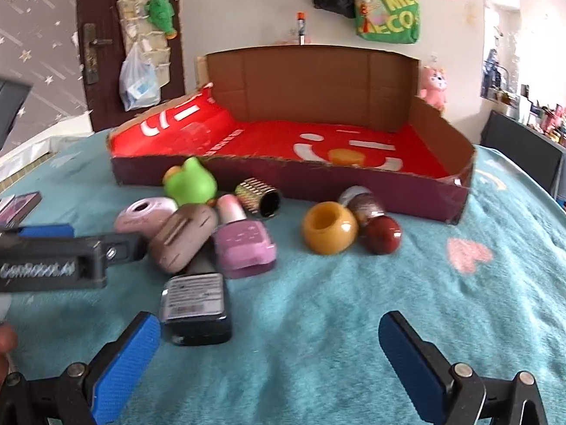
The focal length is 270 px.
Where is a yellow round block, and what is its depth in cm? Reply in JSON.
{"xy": [328, 225], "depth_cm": 17.0}
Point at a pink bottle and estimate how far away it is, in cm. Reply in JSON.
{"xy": [244, 248], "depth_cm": 15.7}
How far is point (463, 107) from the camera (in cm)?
107.7
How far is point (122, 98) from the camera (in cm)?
88.9
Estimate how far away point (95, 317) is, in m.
0.133
